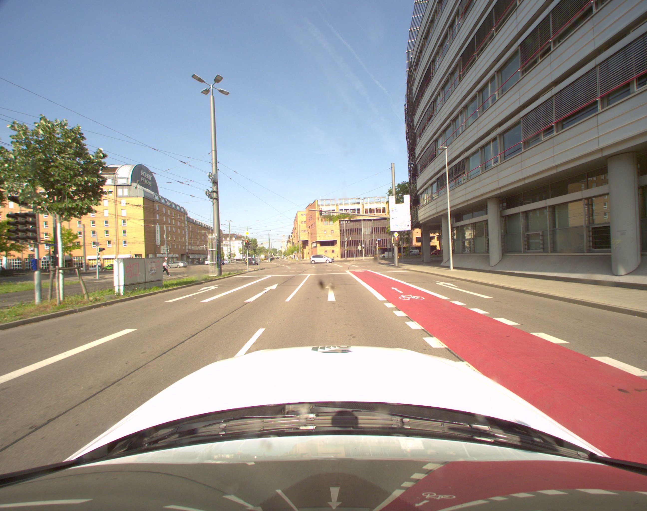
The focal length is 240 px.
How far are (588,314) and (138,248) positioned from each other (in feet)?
272

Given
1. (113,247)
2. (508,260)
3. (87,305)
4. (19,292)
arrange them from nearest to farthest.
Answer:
(87,305), (508,260), (19,292), (113,247)

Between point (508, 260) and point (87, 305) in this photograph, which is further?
point (508, 260)

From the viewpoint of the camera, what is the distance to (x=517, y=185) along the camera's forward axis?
11509 mm

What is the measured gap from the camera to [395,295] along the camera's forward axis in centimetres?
871

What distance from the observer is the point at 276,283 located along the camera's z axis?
43.3ft

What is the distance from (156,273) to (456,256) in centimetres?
1980

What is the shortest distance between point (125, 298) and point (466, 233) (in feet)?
72.6

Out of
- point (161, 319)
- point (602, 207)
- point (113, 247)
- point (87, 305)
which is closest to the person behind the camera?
point (161, 319)

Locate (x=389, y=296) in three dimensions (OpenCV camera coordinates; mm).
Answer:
(2158, 1460, 8492)

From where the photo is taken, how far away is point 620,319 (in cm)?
514

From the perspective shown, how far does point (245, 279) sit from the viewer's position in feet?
51.0

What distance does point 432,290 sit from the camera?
9.65 meters

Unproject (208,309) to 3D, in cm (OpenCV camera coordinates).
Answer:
(-345, 157, 697)

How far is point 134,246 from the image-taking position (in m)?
65.6

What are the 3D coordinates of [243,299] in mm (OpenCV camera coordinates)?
(-3006, 1585, 8641)

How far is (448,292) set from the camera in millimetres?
9076

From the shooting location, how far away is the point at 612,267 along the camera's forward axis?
8183 millimetres

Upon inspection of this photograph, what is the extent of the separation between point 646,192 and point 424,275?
913cm

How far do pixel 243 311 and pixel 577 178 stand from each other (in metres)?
13.8

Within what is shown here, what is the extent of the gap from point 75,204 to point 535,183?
18.0m

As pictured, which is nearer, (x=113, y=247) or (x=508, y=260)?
(x=508, y=260)

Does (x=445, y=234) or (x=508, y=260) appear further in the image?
(x=445, y=234)
